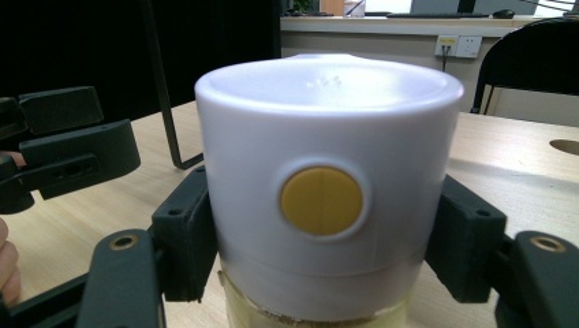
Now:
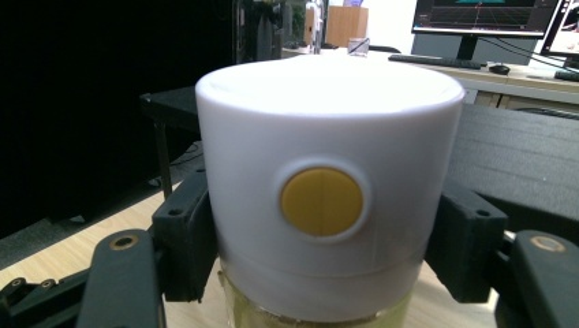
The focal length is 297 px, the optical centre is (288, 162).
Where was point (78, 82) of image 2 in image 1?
[66, 49]
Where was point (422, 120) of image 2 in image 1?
on the gripper
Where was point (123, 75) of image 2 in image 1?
[113, 44]
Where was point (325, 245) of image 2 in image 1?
moved
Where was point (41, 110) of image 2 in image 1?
[30, 78]
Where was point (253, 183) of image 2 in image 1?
moved
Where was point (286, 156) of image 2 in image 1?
moved
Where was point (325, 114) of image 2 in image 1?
moved
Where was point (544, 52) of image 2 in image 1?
out of view
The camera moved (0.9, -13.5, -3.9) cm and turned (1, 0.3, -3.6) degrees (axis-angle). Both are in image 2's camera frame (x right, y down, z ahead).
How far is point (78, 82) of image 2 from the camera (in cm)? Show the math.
In image 1: (66, 49)
Lens distortion: small
With the camera's turn undone = (66, 49) rotated by (-1, -0.3, 3.6) degrees = (72, 41)
Shift in y = 41 - 82 = -41 px
Pixels from centre = 41 - 162 = -121 px
Depth = (focal length * move down - pixels from centre * move ahead) / shift = (297 * (-13.5) - (-121) * (-3.9)) / (-41) = (-4009.5 - 471.9) / (-41) = -4481.4 / (-41) = 109.3 cm
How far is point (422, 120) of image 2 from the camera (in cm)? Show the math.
In image 1: it moves with the camera, so can't triangulate
Estimated depth: about 5.3 cm
